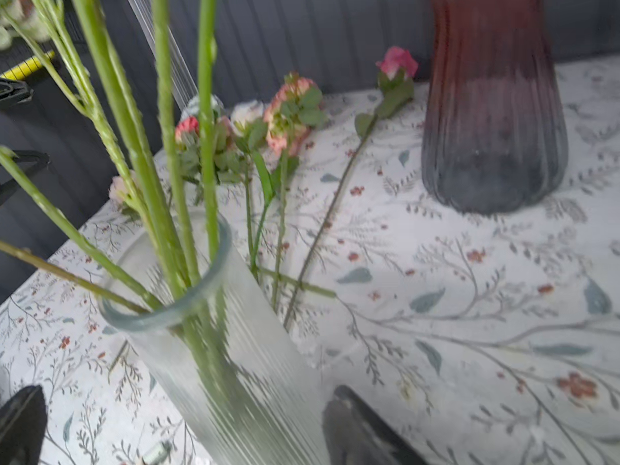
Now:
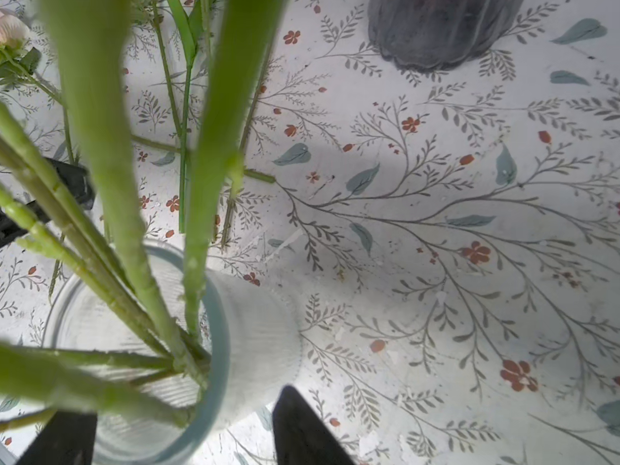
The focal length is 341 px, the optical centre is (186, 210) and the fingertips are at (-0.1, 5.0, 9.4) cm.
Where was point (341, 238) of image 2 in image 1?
[405, 354]
